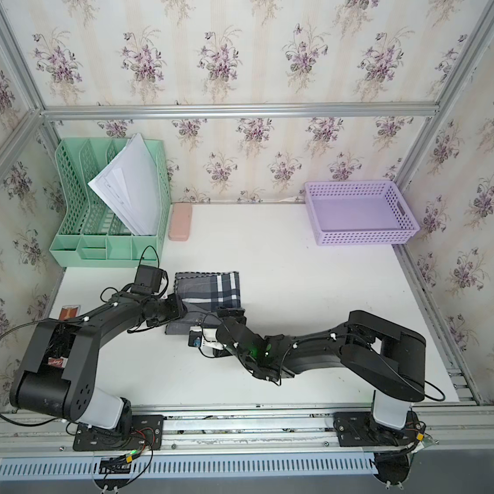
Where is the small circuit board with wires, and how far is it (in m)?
(114, 463), 0.720 m
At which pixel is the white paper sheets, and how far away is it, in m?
(129, 184), 0.966 m
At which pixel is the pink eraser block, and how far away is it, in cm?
(180, 218), 118.1 cm
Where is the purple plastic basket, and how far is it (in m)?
(371, 211), 1.181 m
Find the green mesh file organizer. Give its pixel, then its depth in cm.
(91, 233), 109.5 cm
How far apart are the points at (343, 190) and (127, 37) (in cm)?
88.3
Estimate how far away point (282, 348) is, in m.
0.639
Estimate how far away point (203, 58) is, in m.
0.883
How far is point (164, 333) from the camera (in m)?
0.883
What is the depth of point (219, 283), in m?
1.001
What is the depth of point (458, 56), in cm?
87.3
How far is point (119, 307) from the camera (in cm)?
61.1
